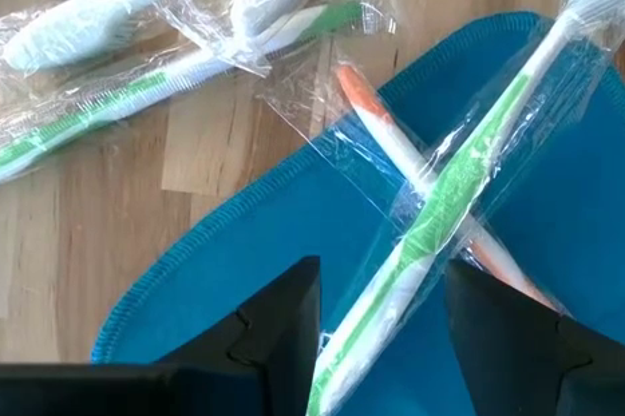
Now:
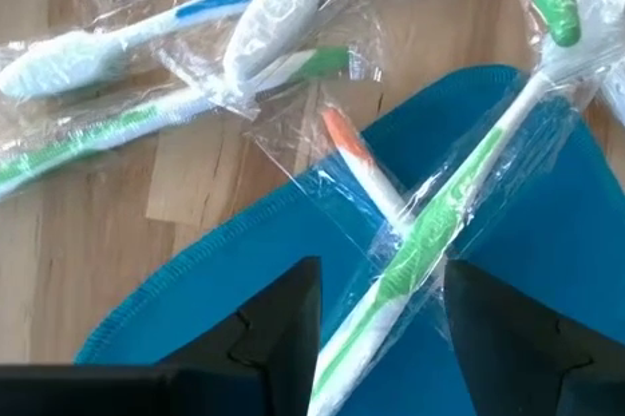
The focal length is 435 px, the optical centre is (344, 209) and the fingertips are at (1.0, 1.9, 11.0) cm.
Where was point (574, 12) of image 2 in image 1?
out of view
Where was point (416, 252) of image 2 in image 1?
[440, 210]
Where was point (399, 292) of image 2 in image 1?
[424, 252]
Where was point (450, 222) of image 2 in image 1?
[475, 177]
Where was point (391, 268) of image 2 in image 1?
[414, 228]
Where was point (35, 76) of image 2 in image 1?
[40, 46]
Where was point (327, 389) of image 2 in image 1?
[352, 355]
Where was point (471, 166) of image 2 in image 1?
[496, 116]
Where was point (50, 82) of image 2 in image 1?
[56, 51]
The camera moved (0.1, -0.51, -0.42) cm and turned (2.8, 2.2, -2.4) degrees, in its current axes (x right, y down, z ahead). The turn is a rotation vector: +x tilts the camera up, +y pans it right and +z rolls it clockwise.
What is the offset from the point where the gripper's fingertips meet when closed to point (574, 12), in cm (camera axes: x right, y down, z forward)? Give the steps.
Match in image 1: out of view, so can't triangulate
Estimated depth: about 10.4 cm
Right of the camera = (x - centre x) * depth / focal length = (574 - 344) * 10.4 / 435 = 5.5 cm
Down from the camera = (y - centre y) * depth / focal length = (12 - 209) * 10.4 / 435 = -4.7 cm
Offset = (right, down, depth) - fingertips = (5.5, -4.7, 10.4) - (1.0, 1.9, 11.0) = (4.5, -6.6, -0.6) cm
Would the fingertips close on that exact spot? no
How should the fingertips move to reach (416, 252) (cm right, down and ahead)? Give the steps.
Match in image 1: (440, 210)
Lens distortion: small
Corrected for the turn = (440, 210) rotated by (-2.8, -2.2, 2.4) degrees = (422, 235)
Shift in y = 235 - 252 = -17 px
Pixels from centre = 235 - 209 = 26 px
Depth = (focal length * move down - pixels from centre * move ahead) / shift = (435 * (-0.51) - 26 * (-0.42)) / (-17) = (-221.85 - (-10.92)) / (-17) = -210.93 / (-17) = 12.4 cm
Right of the camera = (x - centre x) * depth / focal length = (416 - 344) * 12.4 / 435 = 2.1 cm
Down from the camera = (y - centre y) * depth / focal length = (252 - 209) * 12.4 / 435 = 1.2 cm
Offset = (right, down, depth) - fingertips = (2.1, 1.2, 12.4) - (1.0, 1.9, 11.0) = (1.1, -0.7, 1.4) cm
Would the fingertips close on that exact spot? no
